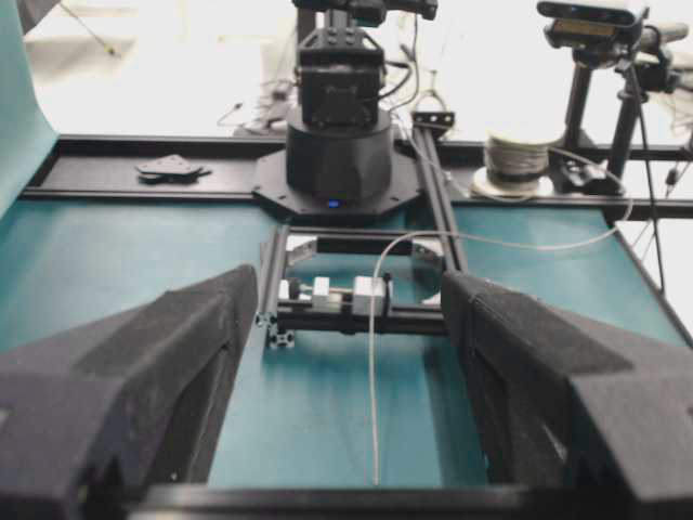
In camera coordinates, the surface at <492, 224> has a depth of 775 mm.
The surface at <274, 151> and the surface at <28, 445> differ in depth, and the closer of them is the surface at <28, 445>.
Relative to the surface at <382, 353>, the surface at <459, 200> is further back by 225 mm.
